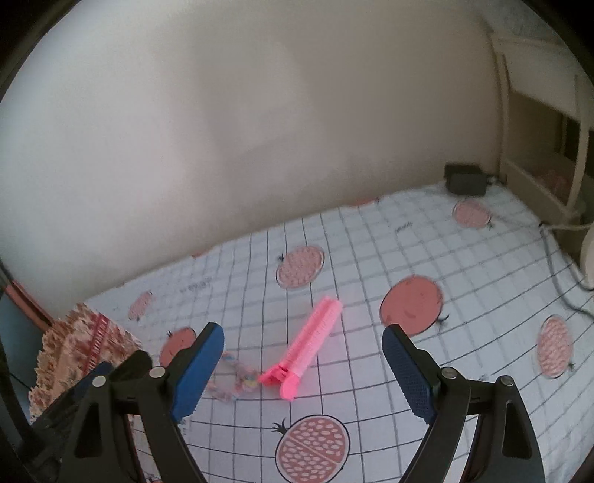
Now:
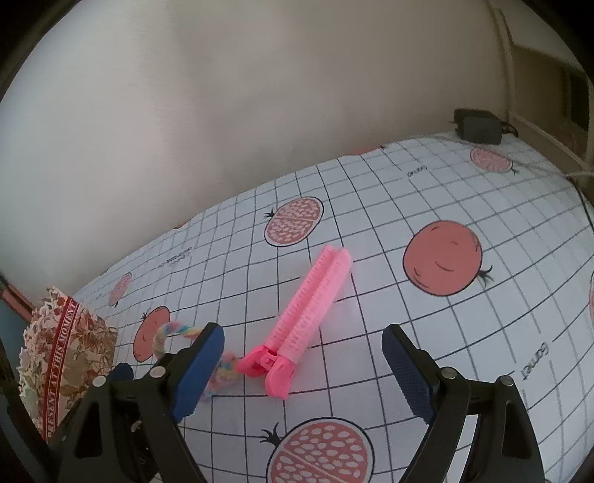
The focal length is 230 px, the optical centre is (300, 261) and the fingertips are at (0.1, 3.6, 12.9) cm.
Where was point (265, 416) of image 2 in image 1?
[276, 413]
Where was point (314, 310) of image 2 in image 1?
[314, 343]
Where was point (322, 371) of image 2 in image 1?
[317, 383]
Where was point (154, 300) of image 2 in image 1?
[179, 321]
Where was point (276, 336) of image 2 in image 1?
[287, 359]
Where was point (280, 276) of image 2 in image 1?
[288, 314]
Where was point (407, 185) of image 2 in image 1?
[393, 240]
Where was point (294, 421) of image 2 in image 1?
[297, 416]
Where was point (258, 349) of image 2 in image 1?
[275, 367]
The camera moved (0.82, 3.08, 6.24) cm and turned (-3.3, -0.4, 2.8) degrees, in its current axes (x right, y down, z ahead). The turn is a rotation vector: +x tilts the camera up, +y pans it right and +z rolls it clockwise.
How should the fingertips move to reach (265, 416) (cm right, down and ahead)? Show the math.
Same point in image 1: (276, 413)
Lens distortion: too large to triangulate
Depth ≈ 12.0 cm
Right of the camera ≈ -2.2 cm
Down from the camera ≈ 9.8 cm
From the fingertips = (right, down, depth) - fingertips = (-2.2, 9.8, 12.0) - (0.1, 3.6, 12.9) = (-2.3, 6.2, -0.9) cm
Between the fingers? no
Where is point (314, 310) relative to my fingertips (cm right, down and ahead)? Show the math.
Same point in image 1: (314, 343)
Lens distortion: too large to triangulate
Depth ≈ 13.7 cm
Right of the camera = (x - centre x) * depth / focal length = (314 - 300) * 13.7 / 230 = 0.8 cm
Down from the camera = (y - centre y) * depth / focal length = (310 - 261) * 13.7 / 230 = 2.9 cm
From the fingertips = (right, down, depth) - fingertips = (0.8, 2.9, 13.7) - (0.1, 3.6, 12.9) = (0.7, -0.7, 0.8) cm
Between the fingers? maybe
